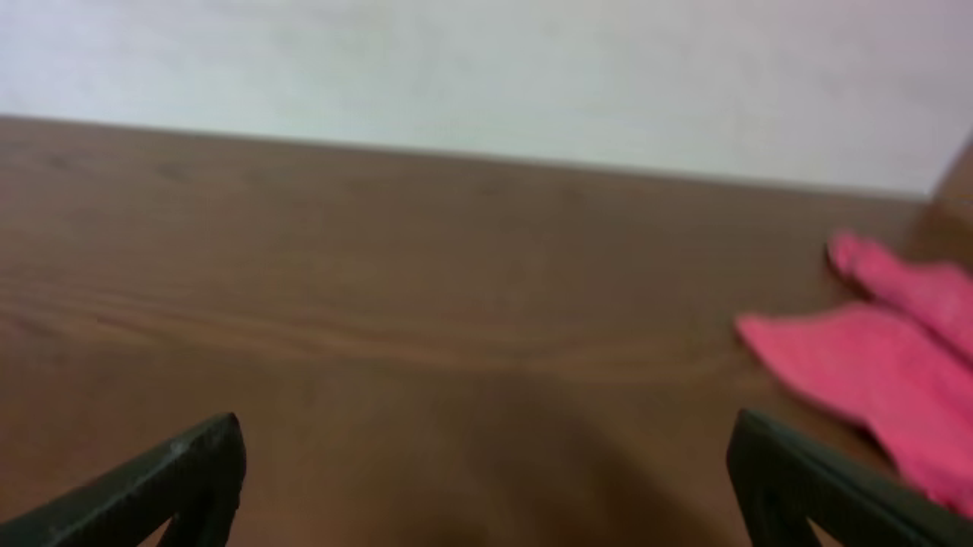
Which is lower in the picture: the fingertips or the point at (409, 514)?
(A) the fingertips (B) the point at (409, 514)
B
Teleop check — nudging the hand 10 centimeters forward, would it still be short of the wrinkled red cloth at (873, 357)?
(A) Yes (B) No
A
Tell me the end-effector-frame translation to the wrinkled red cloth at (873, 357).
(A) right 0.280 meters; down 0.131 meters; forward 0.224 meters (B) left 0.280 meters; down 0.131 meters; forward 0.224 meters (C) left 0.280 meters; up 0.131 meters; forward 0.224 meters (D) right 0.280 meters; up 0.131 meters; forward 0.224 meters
A
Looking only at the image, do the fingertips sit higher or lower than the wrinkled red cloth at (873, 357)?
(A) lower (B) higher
A
